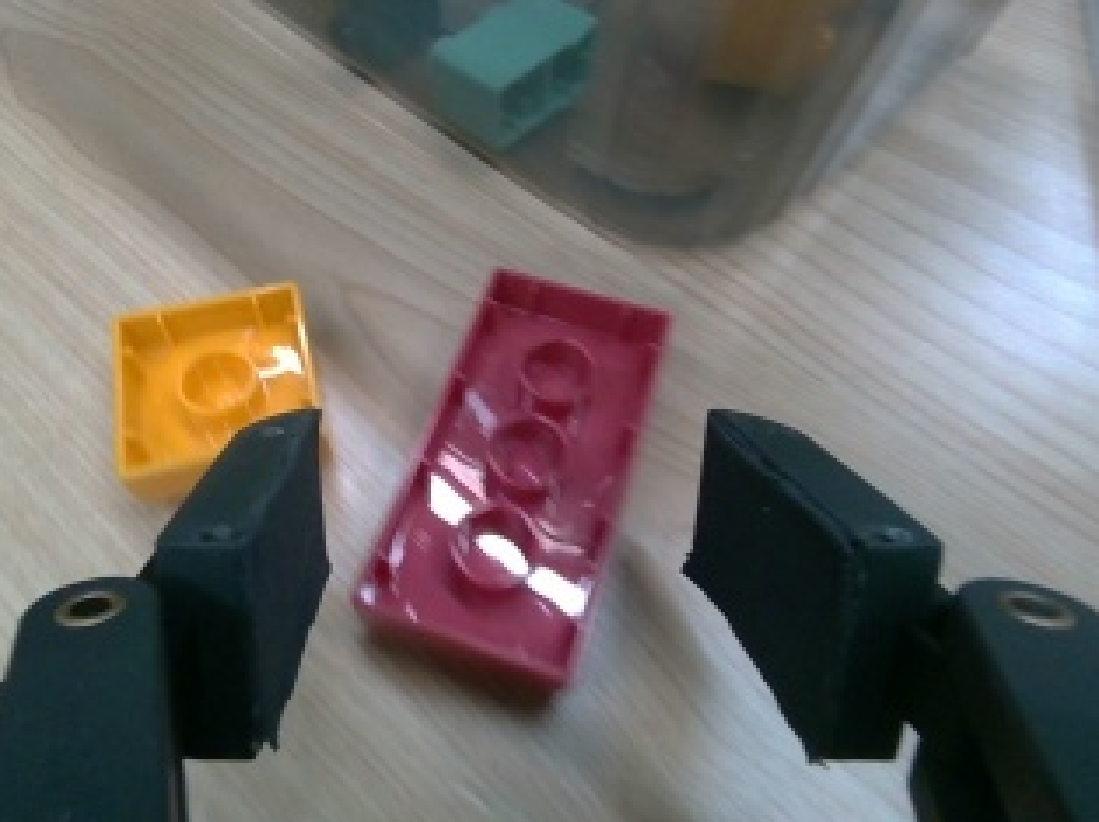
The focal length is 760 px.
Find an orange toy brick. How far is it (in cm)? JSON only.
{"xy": [211, 355], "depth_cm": 12.6}
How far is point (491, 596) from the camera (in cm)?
11.0
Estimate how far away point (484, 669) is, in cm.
11.1
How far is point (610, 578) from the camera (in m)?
0.119
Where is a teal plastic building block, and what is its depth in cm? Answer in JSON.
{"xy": [509, 68], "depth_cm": 14.2}
